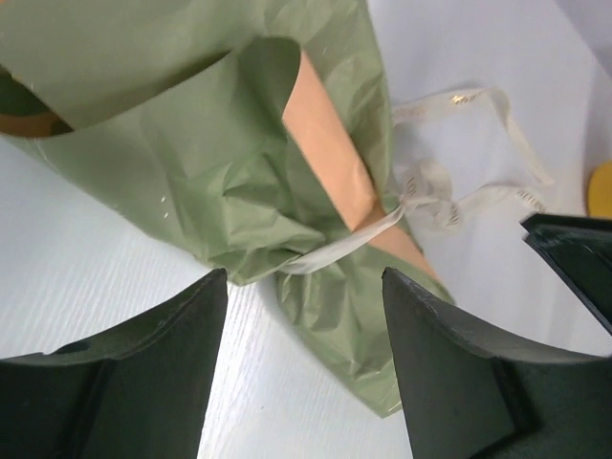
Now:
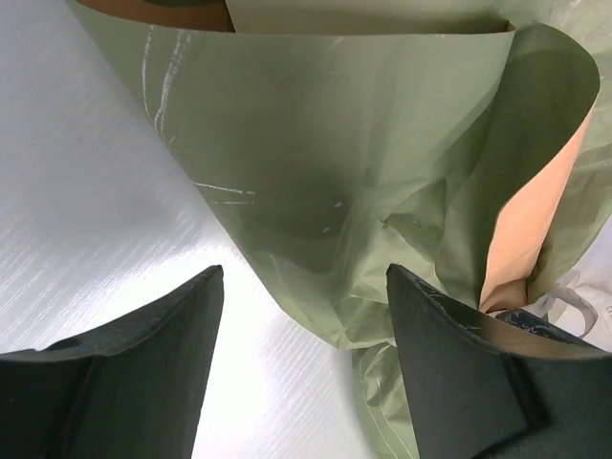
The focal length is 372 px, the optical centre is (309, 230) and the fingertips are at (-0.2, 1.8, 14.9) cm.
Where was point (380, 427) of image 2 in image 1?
[310, 339]
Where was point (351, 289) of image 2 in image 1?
[226, 246]
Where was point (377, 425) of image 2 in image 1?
[309, 339]
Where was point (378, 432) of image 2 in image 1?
[314, 346]
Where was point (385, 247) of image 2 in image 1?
[236, 211]
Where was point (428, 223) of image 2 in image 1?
[264, 185]
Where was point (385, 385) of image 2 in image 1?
[300, 307]
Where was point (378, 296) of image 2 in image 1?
[255, 245]
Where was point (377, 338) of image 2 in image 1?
[265, 271]
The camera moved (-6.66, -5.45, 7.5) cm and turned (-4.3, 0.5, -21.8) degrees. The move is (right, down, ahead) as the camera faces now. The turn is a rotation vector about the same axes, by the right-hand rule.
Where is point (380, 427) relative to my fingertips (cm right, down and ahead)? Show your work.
Same point in image 1: (310, 339)
Lens distortion: small
With the camera's turn undone = (310, 339) rotated by (4.3, -0.5, 21.8) degrees = (272, 302)
Shift in y = 302 - 427 = -125 px
Pixels from centre = 302 - 230 = 72 px
Depth = (focal length * move down - pixels from centre * move ahead) / shift = (372 * (-5.45) - 72 * 7.5) / (-125) = (-2027.4 - 540) / (-125) = -2567.4 / (-125) = 20.5 cm
Right of the camera: about 3.9 cm
Down from the camera: about 11.0 cm
From the fingertips = (right, down, depth) - fingertips = (3.9, 11.0, 20.5) - (-0.2, 1.8, 14.9) = (4.1, 9.2, 5.6) cm
Would the fingertips close on that exact spot? no
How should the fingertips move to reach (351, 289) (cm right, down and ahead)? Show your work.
Same point in image 1: (226, 246)
Lens distortion: small
With the camera's turn undone = (226, 246) rotated by (4.3, -0.5, 21.8) degrees = (228, 186)
Shift in x = 228 - 351 = -123 px
Pixels from centre = 228 - 309 = -81 px
Depth = (focal length * move right - pixels from centre * move ahead) / shift = (372 * (-6.66) - (-81) * 7.5) / (-123) = (-2477.52 - (-607.5)) / (-123) = -1870.02 / (-123) = 15.2 cm
Right of the camera = (x - centre x) * depth / focal length = (351 - 309) * 15.2 / 372 = 1.7 cm
Down from the camera = (y - centre y) * depth / focal length = (289 - 230) * 15.2 / 372 = 2.4 cm
From the fingertips = (right, down, depth) - fingertips = (1.7, 2.4, 15.2) - (-0.2, 1.8, 14.9) = (1.9, 0.6, 0.3) cm
Would the fingertips close on that exact spot? yes
